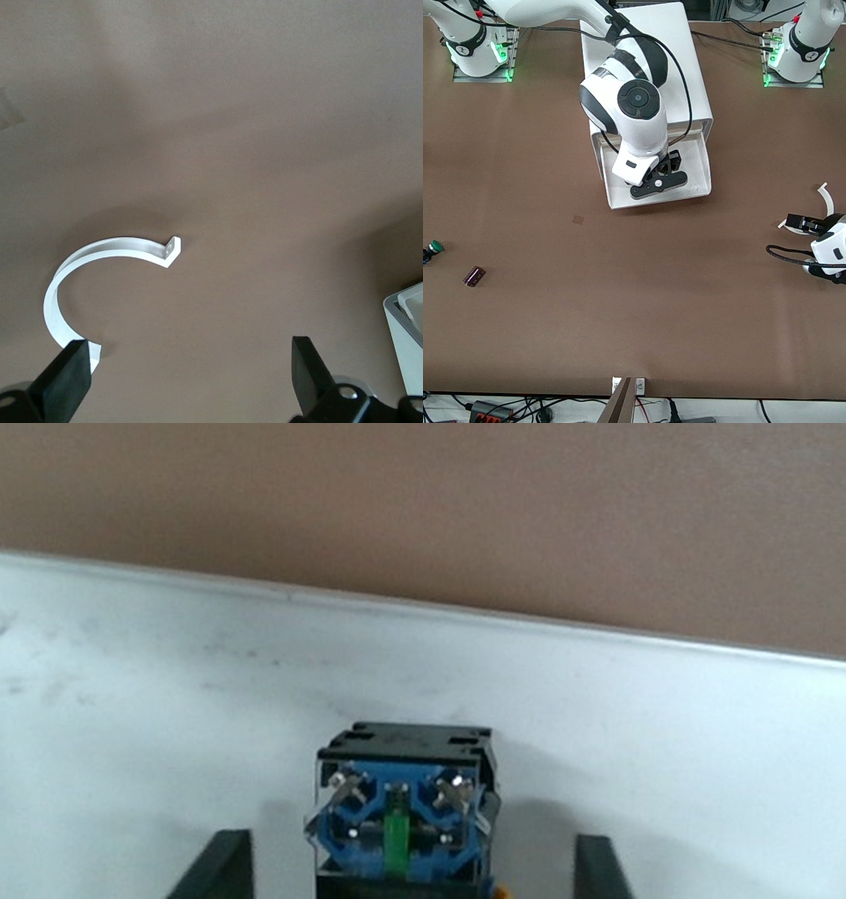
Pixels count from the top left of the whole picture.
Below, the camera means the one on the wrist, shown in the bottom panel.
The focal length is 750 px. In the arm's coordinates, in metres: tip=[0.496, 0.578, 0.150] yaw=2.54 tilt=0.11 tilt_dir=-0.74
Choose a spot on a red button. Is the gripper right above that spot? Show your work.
Red button: at (404, 851)
Where the gripper would land: (417, 864)
Error right in the image ≈ 0.001 m
Error up in the image ≈ 0.011 m
Image right, in the arm's axes = (cos(yaw), sin(yaw)) = (cos(2.54), sin(2.54)) = (-0.824, 0.566)
Image up, in the arm's axes = (-sin(yaw), cos(yaw)) = (-0.566, -0.824)
Move = error right · image right + error up · image up = 0.001 · (-0.824, 0.566) + 0.011 · (-0.566, -0.824) = (-0.007, -0.008) m
New position = tip + move = (0.496, 0.578) + (-0.007, -0.008) = (0.489, 0.570) m
Length of the move = √((-0.007)² + (-0.008)²) = 0.011 m
Lined up (within 0.02 m)? 0.011 < 0.02, so yes
